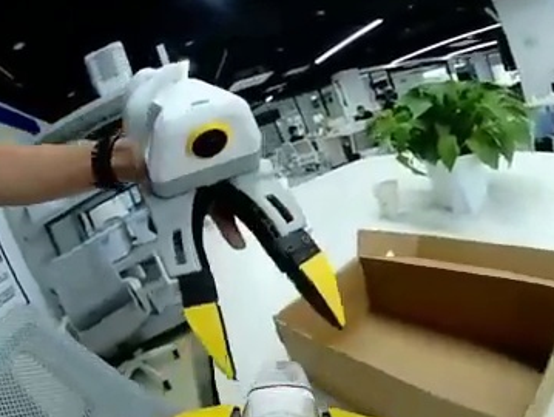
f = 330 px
camera to pixel (x=25, y=377) distance pls
Roughly is fine.

0.19 m.

Pixel (x=310, y=326) is how far from the camera? Roughly is fine.

0.38 m.

What's the distance to pixel (x=386, y=410) from the camera position? Roughly is fine.

0.24 m.

